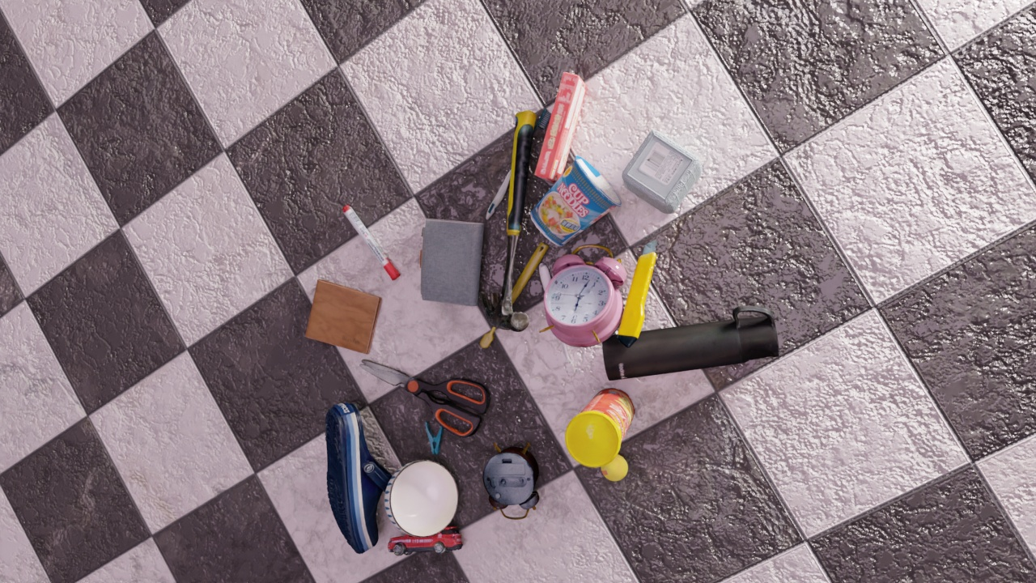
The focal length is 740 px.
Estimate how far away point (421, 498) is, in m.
1.142
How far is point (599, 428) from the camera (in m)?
0.998
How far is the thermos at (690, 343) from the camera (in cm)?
107.0
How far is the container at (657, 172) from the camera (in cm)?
104.7
